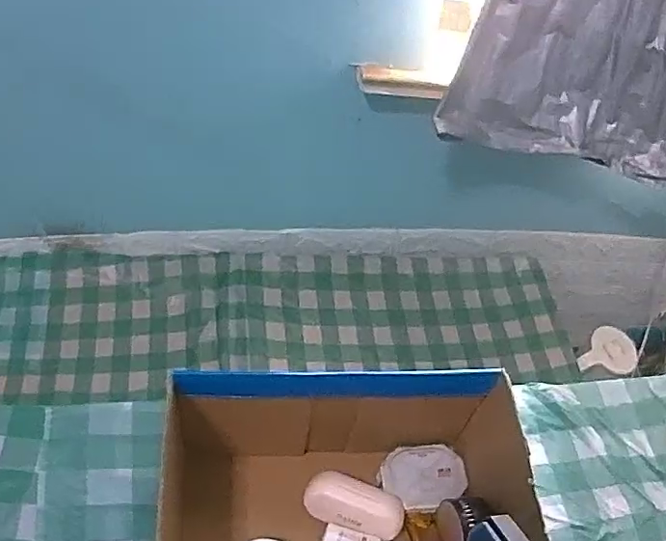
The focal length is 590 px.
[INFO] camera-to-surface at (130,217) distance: 0.972 m.
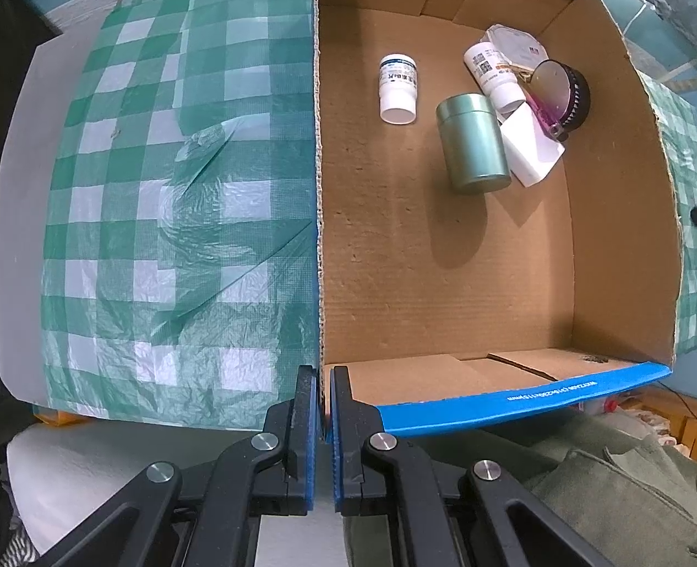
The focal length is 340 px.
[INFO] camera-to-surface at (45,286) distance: 0.196 m.
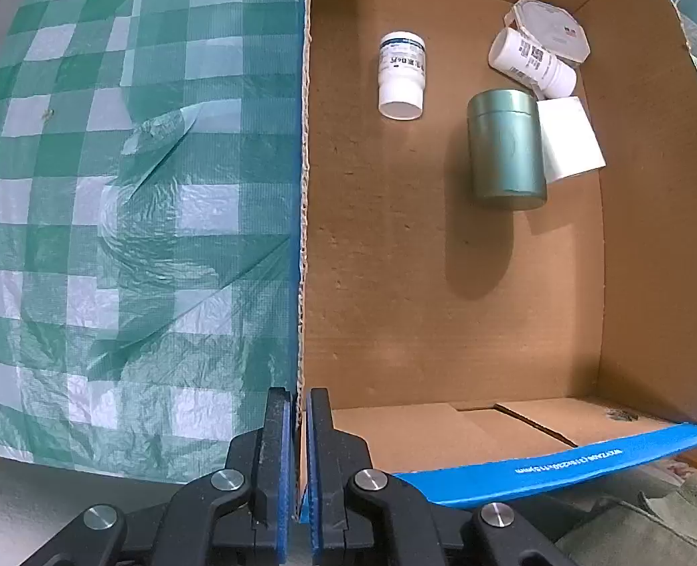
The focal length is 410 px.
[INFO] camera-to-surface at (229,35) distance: 0.217 m.
